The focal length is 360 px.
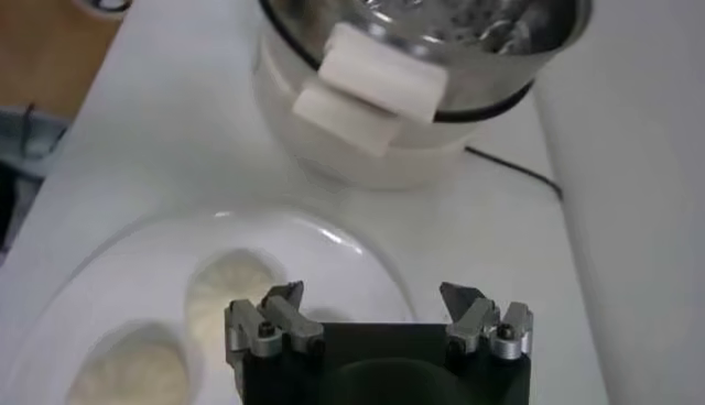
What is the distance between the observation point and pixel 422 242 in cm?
41.6

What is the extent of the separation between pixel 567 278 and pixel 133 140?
1.735ft

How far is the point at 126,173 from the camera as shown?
35.6cm

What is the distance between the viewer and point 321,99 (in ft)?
0.935

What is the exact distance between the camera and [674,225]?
0.369 meters

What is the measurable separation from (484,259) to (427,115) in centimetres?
25.2

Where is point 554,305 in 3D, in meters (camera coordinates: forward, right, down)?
(0.429, 0.237, 0.121)

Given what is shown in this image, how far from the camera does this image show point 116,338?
0.944 feet

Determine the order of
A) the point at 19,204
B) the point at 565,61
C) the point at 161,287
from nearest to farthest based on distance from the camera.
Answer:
the point at 161,287
the point at 565,61
the point at 19,204

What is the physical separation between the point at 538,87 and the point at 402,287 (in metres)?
0.429

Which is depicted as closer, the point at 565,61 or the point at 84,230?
the point at 84,230

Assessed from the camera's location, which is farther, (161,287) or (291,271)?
(291,271)

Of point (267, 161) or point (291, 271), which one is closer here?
point (291, 271)

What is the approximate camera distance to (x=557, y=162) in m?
0.523

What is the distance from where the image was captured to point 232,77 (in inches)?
17.40

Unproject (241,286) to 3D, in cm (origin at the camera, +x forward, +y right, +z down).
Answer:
(33.3, -10.6, 7.6)

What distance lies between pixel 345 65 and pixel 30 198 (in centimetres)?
85.7

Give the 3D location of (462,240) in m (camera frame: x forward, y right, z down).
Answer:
(0.433, 0.127, 0.044)

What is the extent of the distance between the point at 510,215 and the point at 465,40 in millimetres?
230

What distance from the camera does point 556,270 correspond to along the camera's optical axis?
45.2cm

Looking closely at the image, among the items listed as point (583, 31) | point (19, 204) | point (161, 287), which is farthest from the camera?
point (19, 204)

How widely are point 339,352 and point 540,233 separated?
1.324 feet

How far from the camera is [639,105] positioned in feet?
1.381
